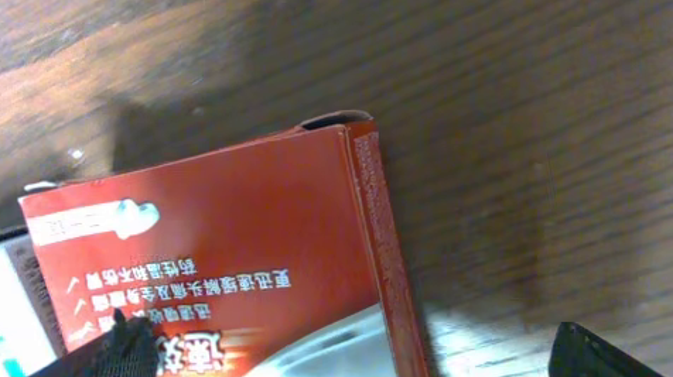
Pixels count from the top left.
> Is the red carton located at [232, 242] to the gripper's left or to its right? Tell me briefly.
Left, as far as I can tell.
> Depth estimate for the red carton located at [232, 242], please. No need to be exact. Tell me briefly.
Estimated at 9 cm.
